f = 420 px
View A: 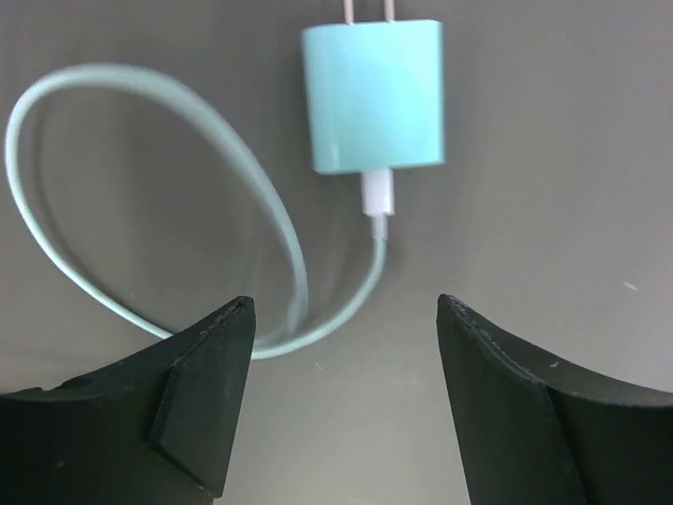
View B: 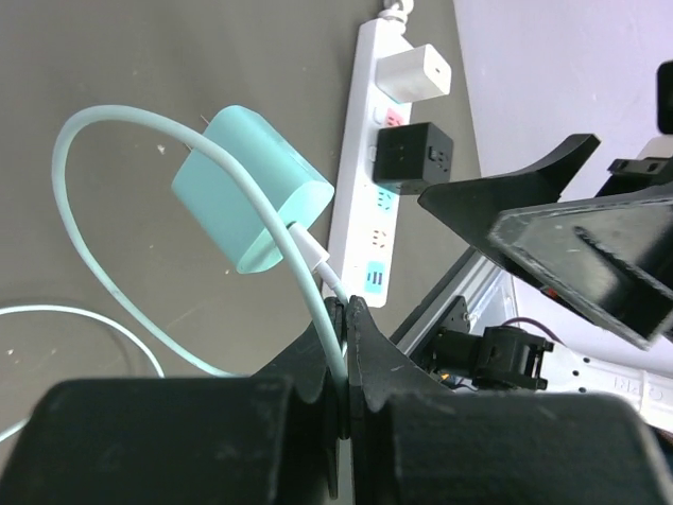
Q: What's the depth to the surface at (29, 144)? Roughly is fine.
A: About 238 mm
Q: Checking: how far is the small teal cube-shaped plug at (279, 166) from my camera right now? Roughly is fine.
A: About 135 mm
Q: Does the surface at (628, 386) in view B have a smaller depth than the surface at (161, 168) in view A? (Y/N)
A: N
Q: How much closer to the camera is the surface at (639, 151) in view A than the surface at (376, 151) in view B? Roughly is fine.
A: 261 mm
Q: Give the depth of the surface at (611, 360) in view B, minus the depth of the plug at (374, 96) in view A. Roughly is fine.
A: 596 mm
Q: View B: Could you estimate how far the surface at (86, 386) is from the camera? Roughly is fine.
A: About 34 mm
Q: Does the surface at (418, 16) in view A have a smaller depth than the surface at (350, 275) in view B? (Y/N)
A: Y
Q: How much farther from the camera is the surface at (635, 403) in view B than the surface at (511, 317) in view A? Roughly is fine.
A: 262 mm
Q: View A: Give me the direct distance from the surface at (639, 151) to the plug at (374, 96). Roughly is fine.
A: About 124 mm
